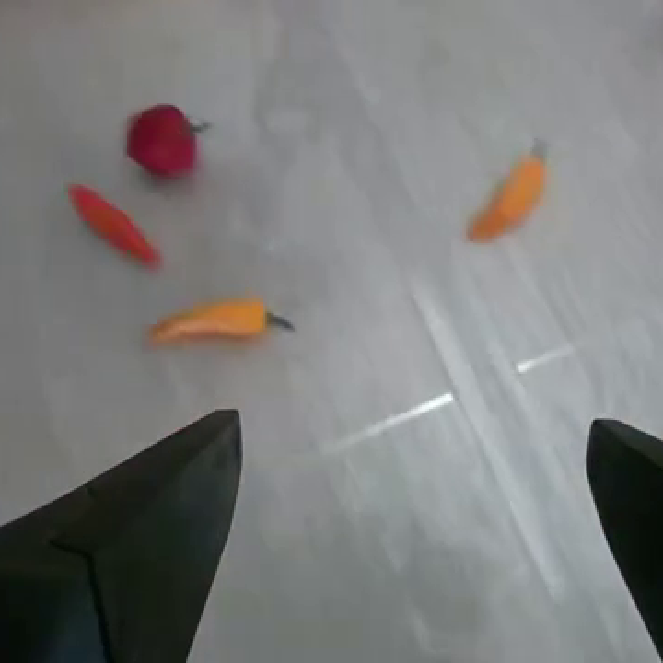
1. State the distance between the gripper fingertips and the red berry at (161, 140).
23.3 cm.
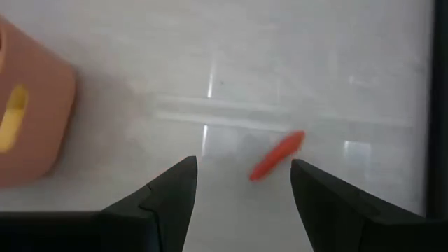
2. State the distance between the gripper fingertips and the red-orange carrot stick.
9.0 cm.
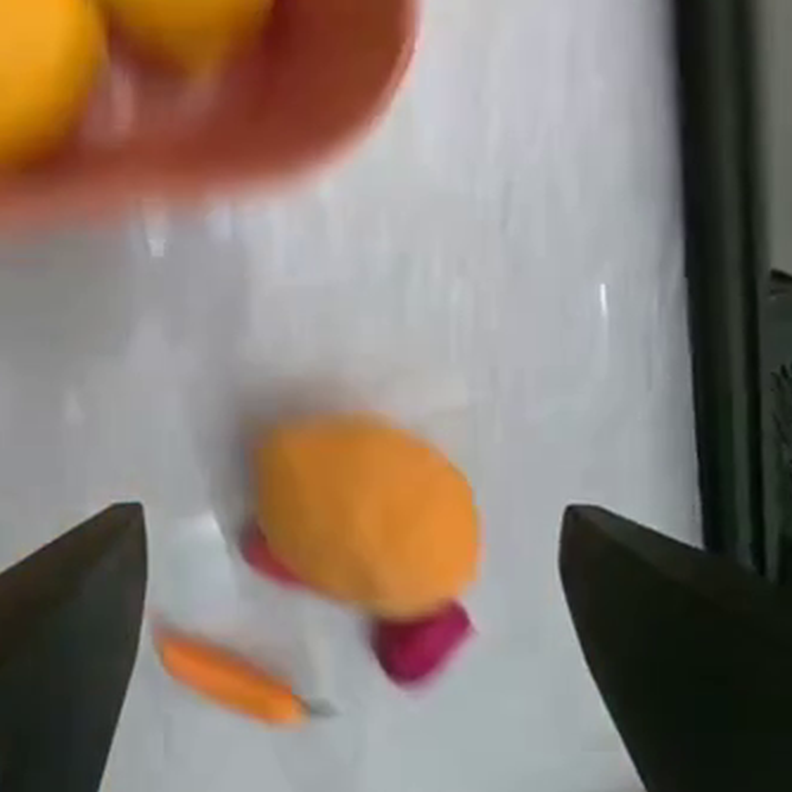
3. State the distance between the gripper fingertips and the yellow lemon-like fruit at (363, 494).
10.3 cm.
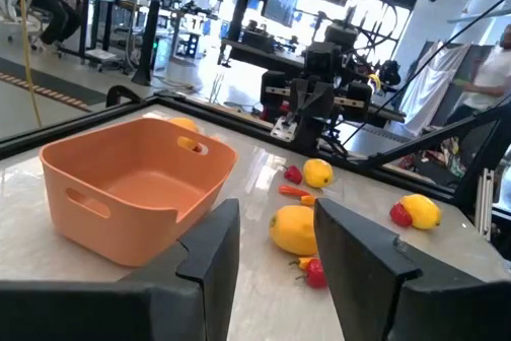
4. State the distance between the gripper fingertips and the shallow orange plastic bin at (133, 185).
35.7 cm.
